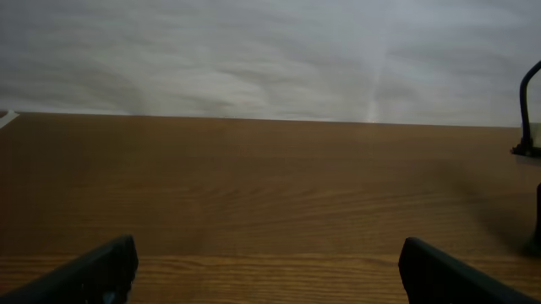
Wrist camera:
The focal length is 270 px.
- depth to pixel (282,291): 27 cm.
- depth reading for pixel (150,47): 58 cm.
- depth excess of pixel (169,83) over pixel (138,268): 32 cm.
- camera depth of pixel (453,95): 63 cm.
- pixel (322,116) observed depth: 66 cm.
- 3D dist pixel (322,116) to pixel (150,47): 41 cm.
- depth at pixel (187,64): 60 cm.
